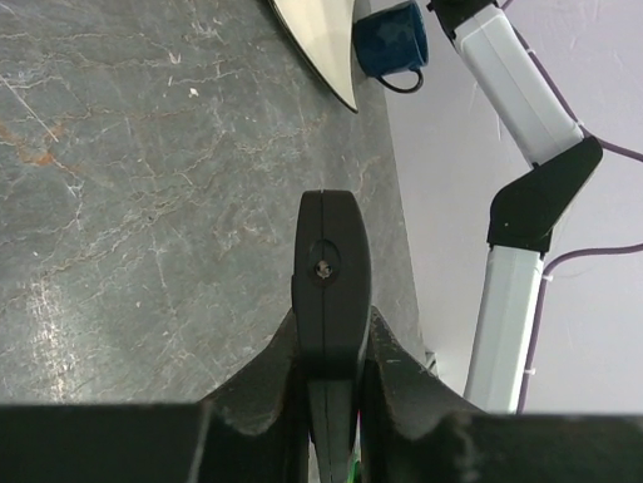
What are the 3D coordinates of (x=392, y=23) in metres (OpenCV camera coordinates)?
(0.096, -0.292, 0.660)

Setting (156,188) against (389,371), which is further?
(156,188)

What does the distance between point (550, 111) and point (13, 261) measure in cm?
47.8

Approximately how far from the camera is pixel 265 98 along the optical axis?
0.434 meters

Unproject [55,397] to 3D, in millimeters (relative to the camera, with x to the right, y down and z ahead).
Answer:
(-119, 70, 222)

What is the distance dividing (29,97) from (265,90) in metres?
0.230

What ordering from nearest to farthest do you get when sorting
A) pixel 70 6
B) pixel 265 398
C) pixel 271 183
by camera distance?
pixel 265 398 → pixel 70 6 → pixel 271 183

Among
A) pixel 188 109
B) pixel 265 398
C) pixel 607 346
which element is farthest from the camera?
pixel 607 346

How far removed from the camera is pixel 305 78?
517 mm

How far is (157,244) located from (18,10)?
0.428 ft

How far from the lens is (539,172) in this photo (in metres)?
0.474

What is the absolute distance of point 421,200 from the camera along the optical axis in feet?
2.674

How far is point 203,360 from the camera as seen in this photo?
31.3cm

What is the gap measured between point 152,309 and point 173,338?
24mm

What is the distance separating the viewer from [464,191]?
0.789m

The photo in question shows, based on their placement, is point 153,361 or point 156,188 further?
point 156,188

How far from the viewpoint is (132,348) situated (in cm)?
26.4

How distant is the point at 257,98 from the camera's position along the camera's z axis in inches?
16.65

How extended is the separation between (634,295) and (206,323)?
0.675m

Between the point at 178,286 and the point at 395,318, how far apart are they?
43.8 centimetres

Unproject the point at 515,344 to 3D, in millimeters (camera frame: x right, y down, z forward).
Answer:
(199, 105, 491)

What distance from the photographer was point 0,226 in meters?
0.212

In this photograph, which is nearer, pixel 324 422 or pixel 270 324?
pixel 324 422
